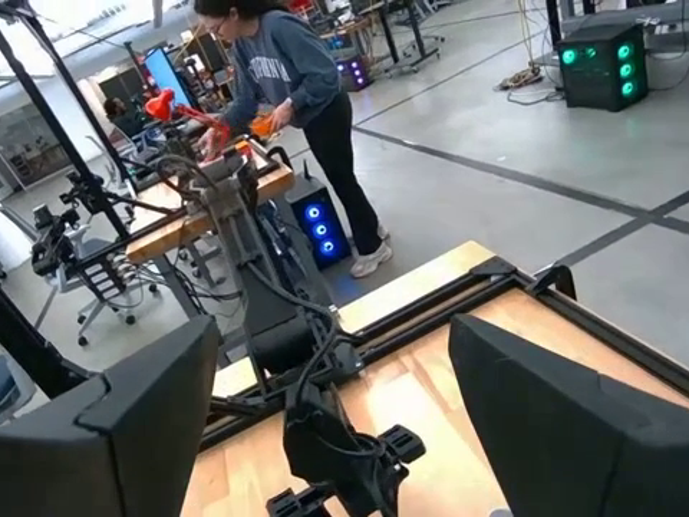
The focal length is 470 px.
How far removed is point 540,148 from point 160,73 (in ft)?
8.375

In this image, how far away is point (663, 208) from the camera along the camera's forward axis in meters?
2.301

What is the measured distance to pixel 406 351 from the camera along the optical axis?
802 mm

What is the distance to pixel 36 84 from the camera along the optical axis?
1.639m

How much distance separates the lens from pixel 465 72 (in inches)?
211.11

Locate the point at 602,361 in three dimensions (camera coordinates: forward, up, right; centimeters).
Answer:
(65.9, -13.7, 34.1)

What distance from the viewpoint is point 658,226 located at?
7.240ft

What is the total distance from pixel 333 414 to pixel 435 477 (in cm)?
24.9

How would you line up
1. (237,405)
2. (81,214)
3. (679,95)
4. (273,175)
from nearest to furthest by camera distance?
1. (237,405)
2. (273,175)
3. (81,214)
4. (679,95)

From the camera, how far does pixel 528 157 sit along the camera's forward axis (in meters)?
3.218

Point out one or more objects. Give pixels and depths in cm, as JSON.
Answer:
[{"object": "table", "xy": [332, 422], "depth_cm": 42.3}]

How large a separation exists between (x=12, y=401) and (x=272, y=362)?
2.030m

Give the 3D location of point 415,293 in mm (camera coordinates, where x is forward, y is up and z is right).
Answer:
(912, -67, 133)

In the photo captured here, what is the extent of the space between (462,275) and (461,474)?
1.336 feet

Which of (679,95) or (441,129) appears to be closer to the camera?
(679,95)

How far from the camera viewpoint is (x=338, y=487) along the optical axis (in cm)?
44.8

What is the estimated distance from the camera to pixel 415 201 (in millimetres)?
3248

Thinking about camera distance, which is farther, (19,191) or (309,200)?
(19,191)
